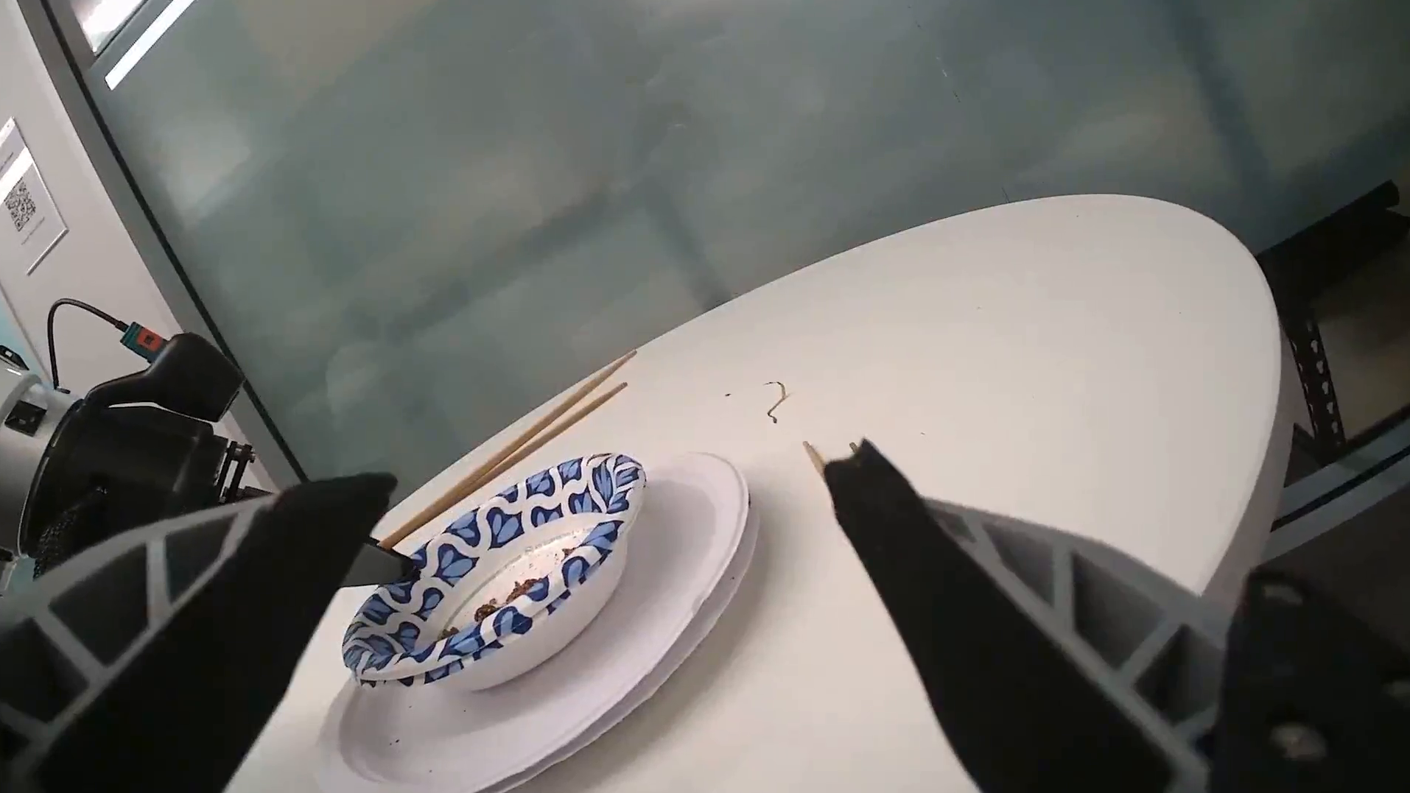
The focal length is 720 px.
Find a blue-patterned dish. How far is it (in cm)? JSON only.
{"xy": [518, 537], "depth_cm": 45.0}
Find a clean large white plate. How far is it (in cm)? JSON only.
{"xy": [420, 749], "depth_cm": 32.2}
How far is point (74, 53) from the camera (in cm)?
134.9
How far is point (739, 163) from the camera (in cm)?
103.7
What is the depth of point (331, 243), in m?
1.270
